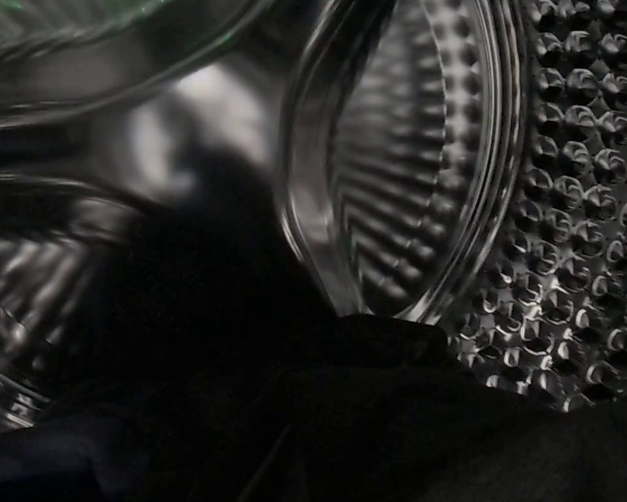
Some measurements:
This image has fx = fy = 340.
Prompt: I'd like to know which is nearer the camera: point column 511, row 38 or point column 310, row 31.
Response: The nearer one is point column 310, row 31.

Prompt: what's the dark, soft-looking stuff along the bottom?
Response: dark fabric, probably clothes

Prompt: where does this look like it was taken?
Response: it looks like the inside of a washing machine or dryer.

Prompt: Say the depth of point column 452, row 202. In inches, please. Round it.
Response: 11 in or so.

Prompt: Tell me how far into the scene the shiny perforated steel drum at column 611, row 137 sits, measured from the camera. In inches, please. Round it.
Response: 7 in.

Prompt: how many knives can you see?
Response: none

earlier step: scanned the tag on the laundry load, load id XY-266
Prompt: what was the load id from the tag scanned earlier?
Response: XY-266

